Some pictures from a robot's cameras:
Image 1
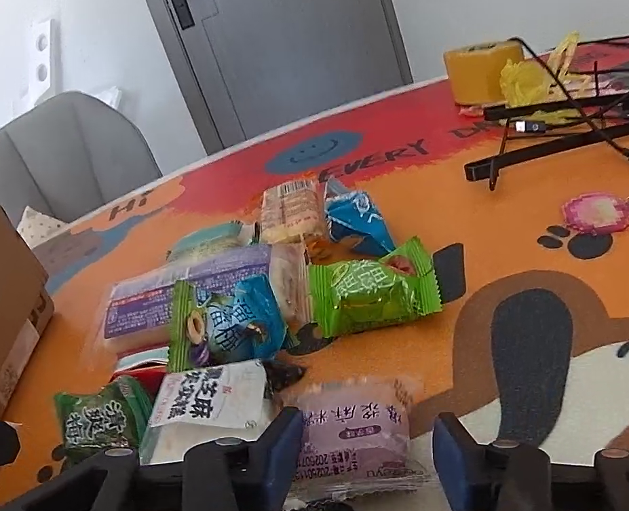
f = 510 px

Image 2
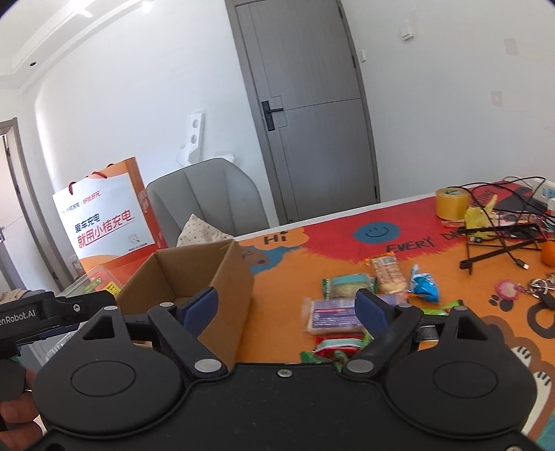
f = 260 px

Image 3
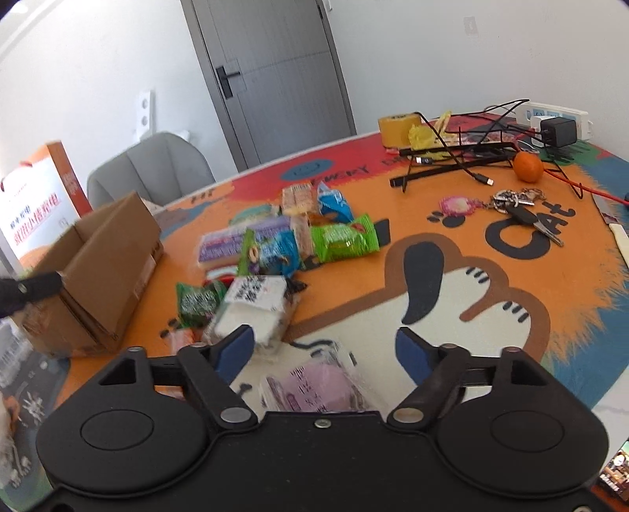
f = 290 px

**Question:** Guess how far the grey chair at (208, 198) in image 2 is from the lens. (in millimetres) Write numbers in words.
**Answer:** one thousand eleven millimetres

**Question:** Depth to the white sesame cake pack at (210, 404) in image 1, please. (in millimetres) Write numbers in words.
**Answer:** one hundred seventy-eight millimetres

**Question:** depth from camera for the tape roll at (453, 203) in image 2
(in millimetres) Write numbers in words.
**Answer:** four hundred forty millimetres

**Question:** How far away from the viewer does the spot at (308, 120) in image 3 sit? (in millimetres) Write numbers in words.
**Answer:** one thousand eight hundred forty-two millimetres

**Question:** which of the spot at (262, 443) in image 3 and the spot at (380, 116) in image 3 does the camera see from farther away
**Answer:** the spot at (380, 116) in image 3

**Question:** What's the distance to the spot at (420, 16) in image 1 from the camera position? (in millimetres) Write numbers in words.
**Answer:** one thousand five hundred eighty-eight millimetres

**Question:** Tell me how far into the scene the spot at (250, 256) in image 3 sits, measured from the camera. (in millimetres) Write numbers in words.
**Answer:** two hundred fifty-five millimetres

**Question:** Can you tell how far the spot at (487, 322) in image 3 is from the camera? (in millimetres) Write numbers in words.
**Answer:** one hundred seventy-four millimetres

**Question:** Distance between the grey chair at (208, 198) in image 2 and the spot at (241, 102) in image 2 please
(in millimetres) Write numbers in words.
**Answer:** one thousand seventy-nine millimetres

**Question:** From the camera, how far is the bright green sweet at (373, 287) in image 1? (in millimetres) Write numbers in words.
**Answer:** two hundred eighteen millimetres

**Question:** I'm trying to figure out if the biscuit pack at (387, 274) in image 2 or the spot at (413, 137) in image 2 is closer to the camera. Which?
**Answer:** the biscuit pack at (387, 274) in image 2

